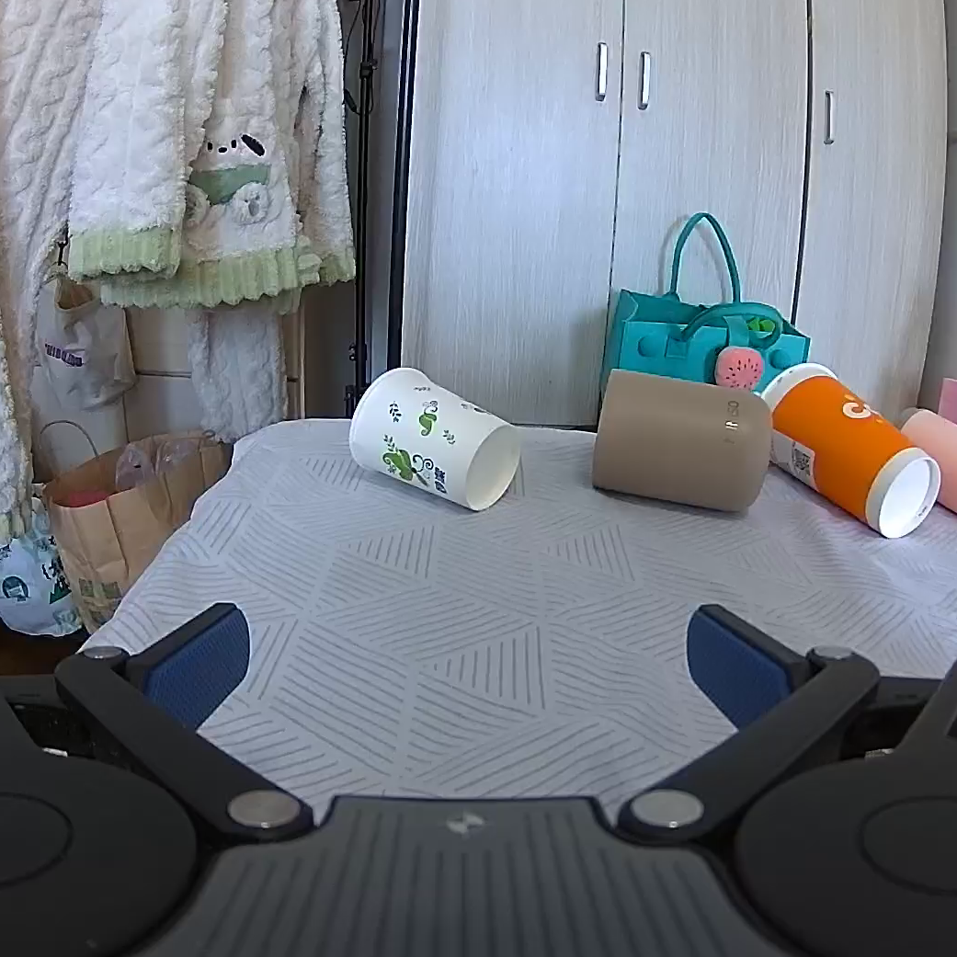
Does the tan cup seen at (674, 440) stretch wider than 0.1 m? No.
In three-dimensional space, how far apart are the teal handbag seen at (659, 336) and the grey wardrobe seen at (633, 58) (meters)? Round it. Best guess: 0.47 m.
Say the depth of the grey wardrobe seen at (633, 58). In meters, please. Round it. Somewhere near 0.94 m.
